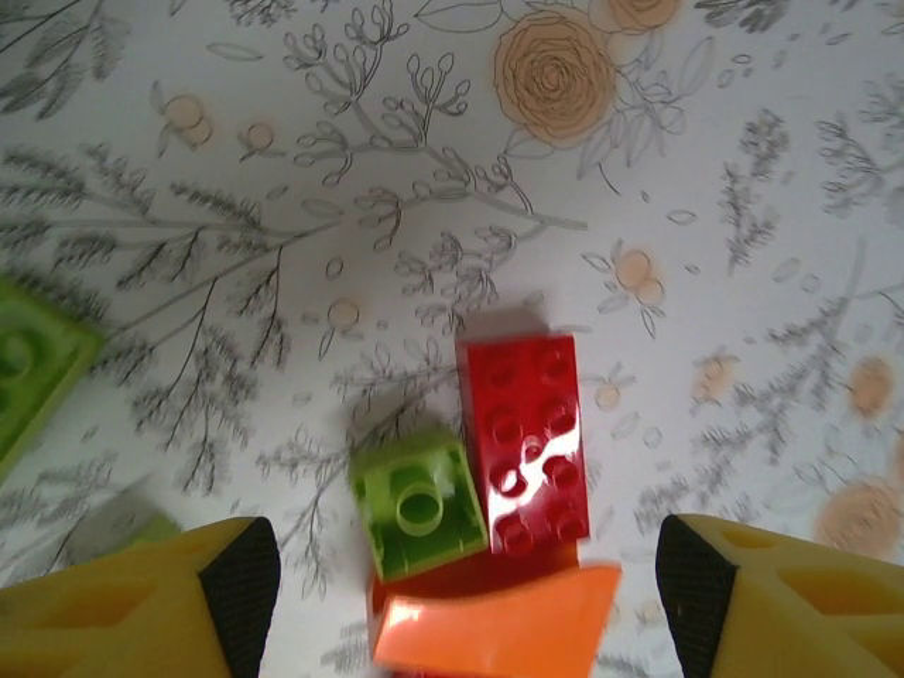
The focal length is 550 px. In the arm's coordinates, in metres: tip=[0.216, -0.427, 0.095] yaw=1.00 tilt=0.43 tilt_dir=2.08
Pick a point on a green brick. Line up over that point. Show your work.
Green brick: pixel (418, 507)
Spot straight below the gripper: (420, 452)
Offset right in the image ≈ 0.000 m
Offset up in the image ≈ -0.017 m
Image right, in the arm's axes = (cos(yaw), sin(yaw)) = (cos(1.00), sin(1.00)) = (0.540, 0.841)
Image up, in the arm's axes = (-sin(yaw), cos(yaw)) = (-0.841, 0.540)
Move = offset right × image right + offset up × image up = 0.000 × (0.540, 0.841) + (-0.017) × (-0.841, 0.540) = (0.014, -0.009) m
Goal = tip + move = (0.216, -0.427) + (0.014, -0.009) = (0.230, -0.436) m
Length of the move = √(0.014² + (-0.009)²) = 0.017 m
Lined up already (within 0.02 m)? 0.017 < 0.02, so yes
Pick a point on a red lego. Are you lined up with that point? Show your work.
Red lego: pixel (519, 382)
Spot straight below the gripper: (420, 452)
Offset right in the image ≈ 0.029 m
Offset up in the image ≈ 0.018 m
Image right, in the arm's axes = (cos(yaw), sin(yaw)) = (cos(1.00), sin(1.00)) = (0.540, 0.841)
Image up, in the arm's axes = (-sin(yaw), cos(yaw)) = (-0.841, 0.540)
Move = offset right × image right + offset up × image up = 0.029 × (0.540, 0.841) + 0.018 × (-0.841, 0.540) = (0.001, 0.034) m
Goal = tip + move = (0.216, -0.427) + (0.001, 0.034) = (0.217, -0.393) m
Length of the move = √(0.001² + 0.034²) = 0.034 m
Lined up (within 0.02 m)? 0.034 ≥ 0.02, so no
